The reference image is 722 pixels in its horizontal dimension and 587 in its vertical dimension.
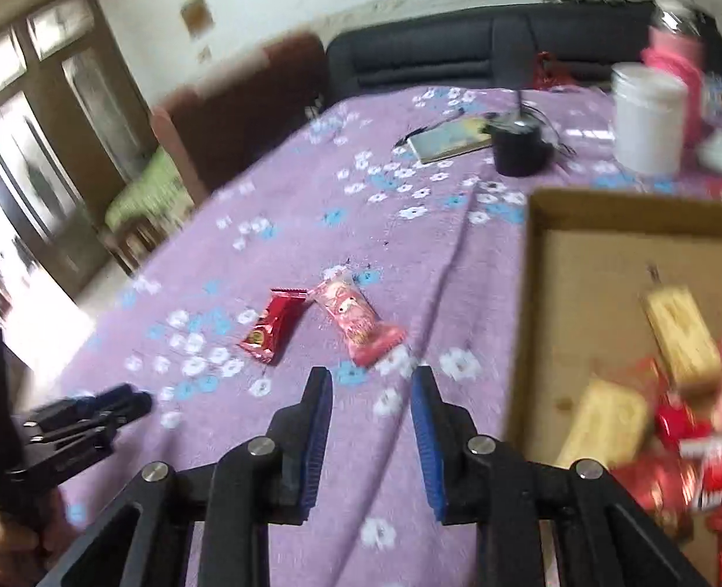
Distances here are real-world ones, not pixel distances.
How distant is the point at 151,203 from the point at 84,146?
1.442m

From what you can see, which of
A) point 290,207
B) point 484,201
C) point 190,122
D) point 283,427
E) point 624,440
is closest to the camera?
point 283,427

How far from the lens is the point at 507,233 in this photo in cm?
28.0

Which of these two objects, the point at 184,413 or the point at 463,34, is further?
the point at 463,34

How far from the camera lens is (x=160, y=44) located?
6.751 feet

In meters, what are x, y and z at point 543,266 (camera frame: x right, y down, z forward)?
(0.137, -0.019, 0.243)

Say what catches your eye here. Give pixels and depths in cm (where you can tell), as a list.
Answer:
- purple flowered tablecloth [316, 218]: 39.5 cm
- cardboard box [631, 201]: 21.3 cm
- red snack packet [273, 326]: 27.9 cm
- pink-sleeved bottle [675, 49]
- flat card [450, 140]: 42.8 cm
- white jar [648, 125]: 23.4 cm

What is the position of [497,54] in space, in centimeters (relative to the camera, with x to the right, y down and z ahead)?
(51.1, -89.8, 105.6)

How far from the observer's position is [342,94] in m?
1.495

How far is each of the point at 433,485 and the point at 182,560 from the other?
2.28 inches

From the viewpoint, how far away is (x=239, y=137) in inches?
54.73

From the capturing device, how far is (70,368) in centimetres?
34.8

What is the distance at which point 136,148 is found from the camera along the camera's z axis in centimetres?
270.4

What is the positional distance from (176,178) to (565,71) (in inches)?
83.60

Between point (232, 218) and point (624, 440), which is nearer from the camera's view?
point (624, 440)

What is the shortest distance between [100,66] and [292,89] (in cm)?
233.6

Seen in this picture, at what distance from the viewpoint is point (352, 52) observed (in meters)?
1.379

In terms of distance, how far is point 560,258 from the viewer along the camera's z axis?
0.243 meters
